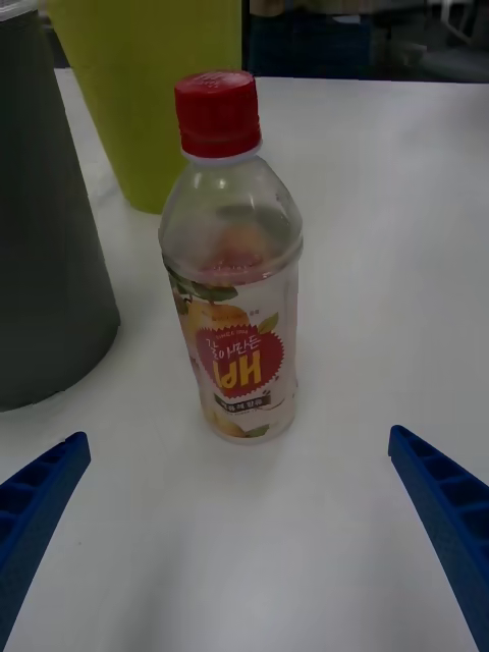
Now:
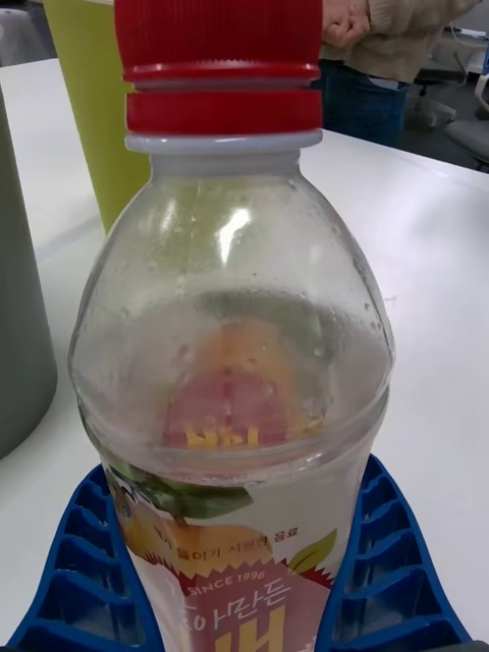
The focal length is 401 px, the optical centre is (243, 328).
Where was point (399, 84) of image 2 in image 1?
[361, 17]
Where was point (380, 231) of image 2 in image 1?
[370, 148]
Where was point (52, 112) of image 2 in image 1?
hidden
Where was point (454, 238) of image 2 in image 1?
[440, 140]
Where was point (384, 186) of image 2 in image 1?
[366, 112]
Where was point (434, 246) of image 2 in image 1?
[422, 149]
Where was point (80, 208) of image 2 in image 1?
[98, 182]
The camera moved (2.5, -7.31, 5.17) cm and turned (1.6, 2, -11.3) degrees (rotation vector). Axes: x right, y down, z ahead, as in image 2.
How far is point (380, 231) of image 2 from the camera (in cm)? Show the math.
Same point in image 1: (370, 148)
Lens distortion: small
Without the rotation = (370, 148) rotated by (-1.6, -2, 11.3) degrees = (384, 189)
Disparity in y = 189 − 231 = -42 px
Pixels from centre = 189 − 328 = -139 px
Depth = (focal length × move down − pixels from centre × move ahead) / disparity = (401 × (-7.31) − (-139) × 5.17) / (-42) = (-2931.31 − (-718.63)) / (-42) = -2212.68 / (-42) = 52.7 cm
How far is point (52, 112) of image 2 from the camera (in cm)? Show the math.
Same point in image 1: hidden, so can't triangulate
Estimated depth ≈ 72.8 cm
